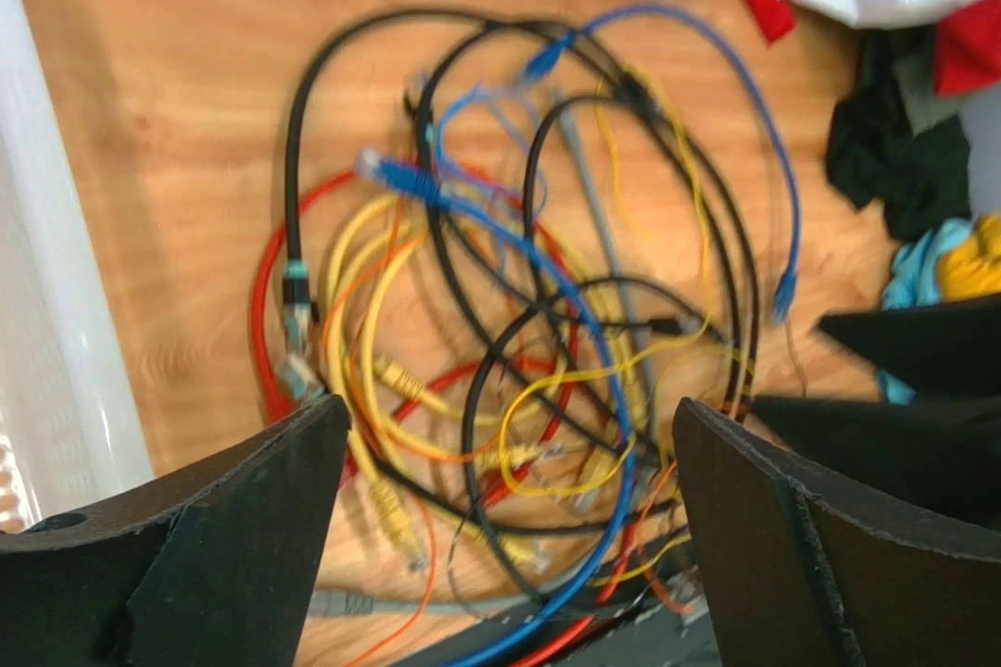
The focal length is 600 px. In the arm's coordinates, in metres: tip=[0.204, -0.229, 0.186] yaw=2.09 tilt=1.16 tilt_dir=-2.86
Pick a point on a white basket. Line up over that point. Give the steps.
White basket: pixel (28, 446)
Spot straight below the gripper: (339, 443)
Error right in the image ~ -0.122 m
Error up in the image ~ -0.006 m
Image right, in the arm's axes = (cos(yaw), sin(yaw)) = (cos(2.09), sin(2.09)) = (-0.496, 0.868)
Image up, in the arm's axes = (-sin(yaw), cos(yaw)) = (-0.868, -0.496)
Move = error right * image right + error up * image up = -0.122 * (-0.496, 0.868) + (-0.006) * (-0.868, -0.496) = (0.066, -0.103) m
Target = tip + move = (0.204, -0.229) + (0.066, -0.103) = (0.270, -0.332) m
Distance to move = sqrt(0.066**2 + (-0.103)**2) = 0.122 m
Already lined up (within 0.02 m)? 0.122 >= 0.02, so no
